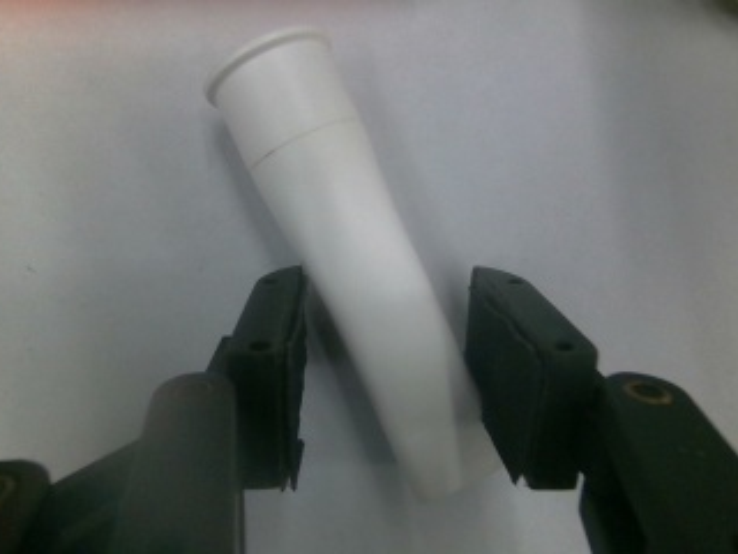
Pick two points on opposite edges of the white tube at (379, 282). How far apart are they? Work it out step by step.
True size ≈ 8.2 cm
Edges: (253, 42), (479, 473)
Size in pixels = √((479 - 253)² + (473 - 42)²) = 487 px
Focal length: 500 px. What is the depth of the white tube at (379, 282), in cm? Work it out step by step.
Depth = focal length · true size / size in pixels = 500 · 8.2 / 487 = 8.4 cm
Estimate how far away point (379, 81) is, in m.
0.114
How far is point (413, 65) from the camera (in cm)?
11.4
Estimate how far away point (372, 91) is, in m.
0.113
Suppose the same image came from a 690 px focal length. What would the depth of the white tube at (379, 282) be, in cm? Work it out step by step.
Depth = focal length · true size / size in pixels = 690 · 8.2 / 487 = 11.6 cm
